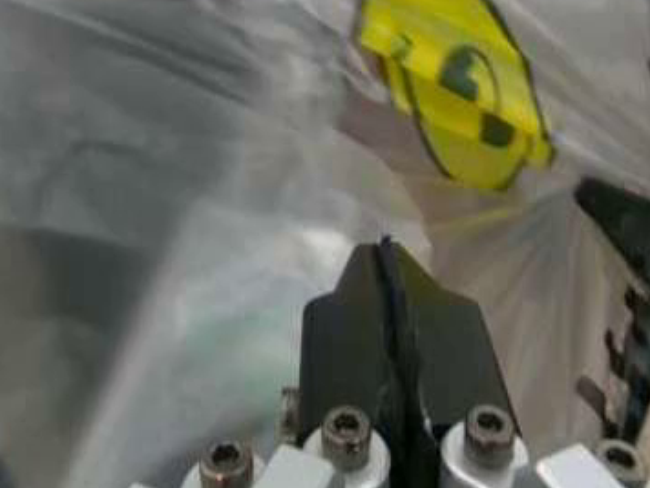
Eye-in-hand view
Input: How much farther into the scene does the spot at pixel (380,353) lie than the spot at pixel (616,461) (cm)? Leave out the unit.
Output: 2.1
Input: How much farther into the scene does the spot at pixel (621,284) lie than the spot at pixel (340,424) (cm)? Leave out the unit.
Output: 11.9
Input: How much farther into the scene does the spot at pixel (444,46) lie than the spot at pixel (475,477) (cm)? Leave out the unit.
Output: 10.6
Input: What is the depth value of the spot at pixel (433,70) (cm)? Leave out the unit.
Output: 19.1
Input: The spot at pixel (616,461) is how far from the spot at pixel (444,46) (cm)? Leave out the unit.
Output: 12.6
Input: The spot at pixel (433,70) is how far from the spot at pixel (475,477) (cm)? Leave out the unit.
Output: 12.6
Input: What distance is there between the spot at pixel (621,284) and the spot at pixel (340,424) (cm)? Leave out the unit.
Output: 15.8
